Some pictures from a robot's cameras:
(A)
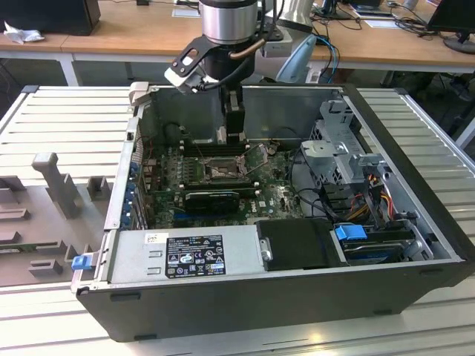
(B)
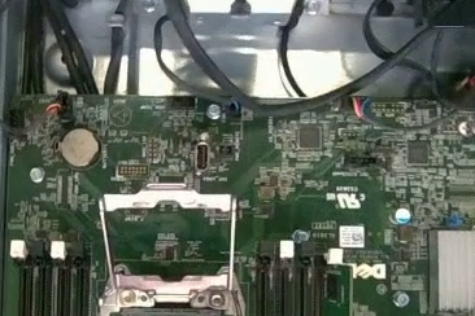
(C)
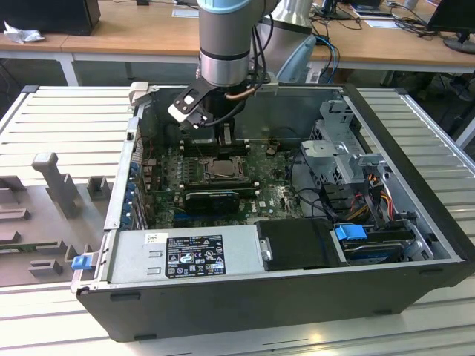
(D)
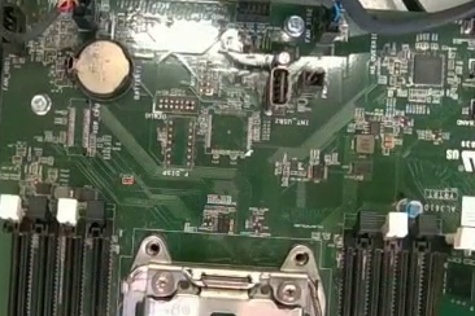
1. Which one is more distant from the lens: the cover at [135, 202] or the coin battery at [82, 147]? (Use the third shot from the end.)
The coin battery
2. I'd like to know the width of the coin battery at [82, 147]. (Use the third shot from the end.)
Around 2.0 cm
